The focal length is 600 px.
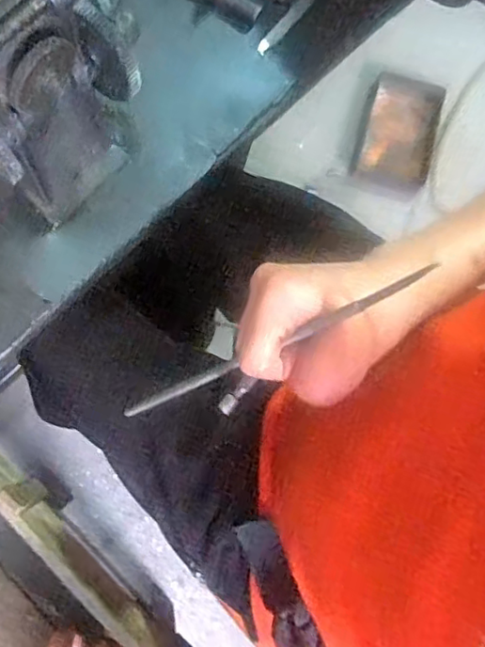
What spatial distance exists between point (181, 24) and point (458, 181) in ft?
3.433

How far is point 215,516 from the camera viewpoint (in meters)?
0.535

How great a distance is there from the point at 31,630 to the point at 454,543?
446 millimetres

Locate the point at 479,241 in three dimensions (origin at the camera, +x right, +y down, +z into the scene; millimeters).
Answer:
(129, -51, 376)

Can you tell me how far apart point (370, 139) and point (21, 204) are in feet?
2.989

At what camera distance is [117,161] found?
464 mm

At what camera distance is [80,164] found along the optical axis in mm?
452

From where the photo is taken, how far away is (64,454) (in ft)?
3.219

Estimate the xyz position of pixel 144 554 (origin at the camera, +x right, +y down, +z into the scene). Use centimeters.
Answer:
(-16.6, 35.7, 97.5)

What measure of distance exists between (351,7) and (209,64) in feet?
0.455

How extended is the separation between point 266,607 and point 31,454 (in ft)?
2.006

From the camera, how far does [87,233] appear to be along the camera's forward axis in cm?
45.5

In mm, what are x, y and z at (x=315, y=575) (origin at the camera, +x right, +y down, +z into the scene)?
(41, 165, 443)

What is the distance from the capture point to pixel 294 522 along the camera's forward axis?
47.3 cm

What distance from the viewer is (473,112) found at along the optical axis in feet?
4.531

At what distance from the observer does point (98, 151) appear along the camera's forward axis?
1.498ft

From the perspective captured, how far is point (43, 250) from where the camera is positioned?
0.442 meters

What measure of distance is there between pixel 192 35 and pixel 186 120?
3.41 inches
